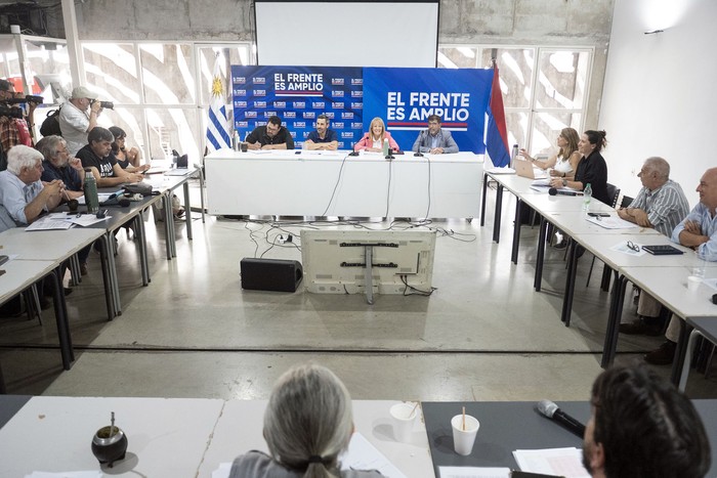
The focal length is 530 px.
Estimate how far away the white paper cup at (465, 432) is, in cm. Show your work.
Edge pixels: (465, 414), (465, 456)
Physical size across the view ~ 12.7 cm
Size in the image = 456 - 414 = 42 px
Distance from the camera = focal length * physical size / size in the image = 530 * 12.7 / 42 = 160.3 cm
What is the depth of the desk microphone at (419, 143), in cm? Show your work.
Edge pixels: (421, 130), (418, 155)
Physical size across the view ~ 33.7 cm
Size in the image = sqrt((421 - 418)**2 + (155 - 130)**2) = 25 px
Distance from the camera = focal length * physical size / size in the image = 530 * 33.7 / 25 = 714.4 cm
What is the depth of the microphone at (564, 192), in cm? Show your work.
Edge pixels: (547, 191), (581, 192)
Physical size across the view ~ 32.5 cm
Size in the image = sqrt((581 - 547)**2 + (192 - 191)**2) = 34 px
Distance from the camera = focal length * physical size / size in the image = 530 * 32.5 / 34 = 506.6 cm
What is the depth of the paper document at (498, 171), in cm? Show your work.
Edge pixels: (485, 170), (514, 170)
Physical size across the view ~ 35.3 cm
Size in the image = 514 - 485 = 29 px
Distance from the camera = focal length * physical size / size in the image = 530 * 35.3 / 29 = 645.1 cm
